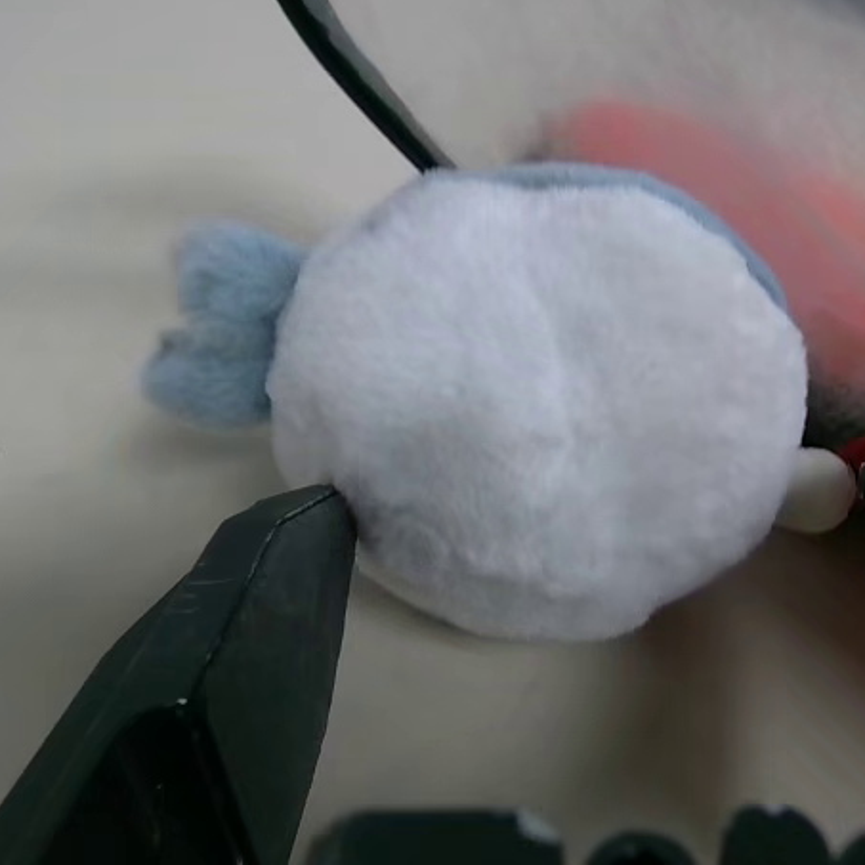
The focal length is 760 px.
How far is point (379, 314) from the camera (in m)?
0.093
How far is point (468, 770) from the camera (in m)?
0.109
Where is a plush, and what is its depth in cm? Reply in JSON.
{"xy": [539, 363], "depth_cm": 9.2}
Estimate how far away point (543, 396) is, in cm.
9.1
